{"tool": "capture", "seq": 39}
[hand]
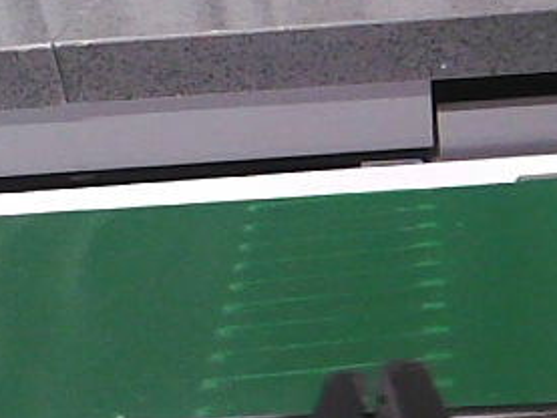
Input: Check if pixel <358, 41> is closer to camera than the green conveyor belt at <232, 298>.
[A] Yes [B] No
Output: [B] No
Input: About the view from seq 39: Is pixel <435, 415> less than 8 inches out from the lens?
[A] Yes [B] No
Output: [A] Yes
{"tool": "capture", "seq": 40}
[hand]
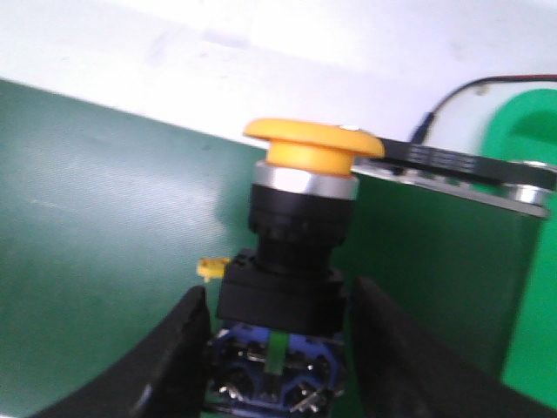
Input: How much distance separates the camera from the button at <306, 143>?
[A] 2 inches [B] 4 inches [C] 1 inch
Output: [B] 4 inches
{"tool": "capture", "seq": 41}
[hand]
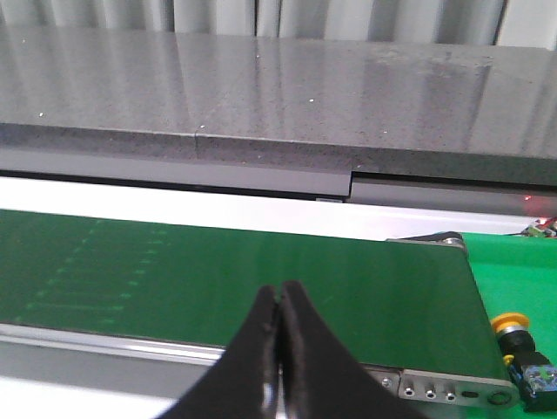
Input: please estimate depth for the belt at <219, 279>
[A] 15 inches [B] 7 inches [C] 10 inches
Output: [A] 15 inches
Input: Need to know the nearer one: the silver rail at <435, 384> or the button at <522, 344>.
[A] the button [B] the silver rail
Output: [B] the silver rail
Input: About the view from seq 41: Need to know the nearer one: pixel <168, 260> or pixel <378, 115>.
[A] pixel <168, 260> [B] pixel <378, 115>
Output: [A] pixel <168, 260>
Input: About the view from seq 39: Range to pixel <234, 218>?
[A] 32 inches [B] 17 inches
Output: [B] 17 inches
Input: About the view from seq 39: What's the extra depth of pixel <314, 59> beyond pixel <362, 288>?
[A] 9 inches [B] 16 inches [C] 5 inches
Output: [A] 9 inches
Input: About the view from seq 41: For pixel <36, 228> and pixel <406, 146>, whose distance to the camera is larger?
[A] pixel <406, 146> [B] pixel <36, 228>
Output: [A] pixel <406, 146>
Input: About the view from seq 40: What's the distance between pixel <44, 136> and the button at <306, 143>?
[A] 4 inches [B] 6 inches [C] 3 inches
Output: [B] 6 inches
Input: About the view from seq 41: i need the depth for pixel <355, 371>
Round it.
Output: 3 inches.
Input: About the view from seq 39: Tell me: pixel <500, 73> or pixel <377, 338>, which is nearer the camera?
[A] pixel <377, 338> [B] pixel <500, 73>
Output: [A] pixel <377, 338>
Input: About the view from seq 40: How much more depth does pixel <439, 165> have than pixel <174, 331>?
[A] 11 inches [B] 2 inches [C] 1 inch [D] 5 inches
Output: [D] 5 inches
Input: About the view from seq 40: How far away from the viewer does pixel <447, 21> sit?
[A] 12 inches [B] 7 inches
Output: [A] 12 inches
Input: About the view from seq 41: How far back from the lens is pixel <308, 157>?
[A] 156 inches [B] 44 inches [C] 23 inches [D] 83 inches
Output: [C] 23 inches
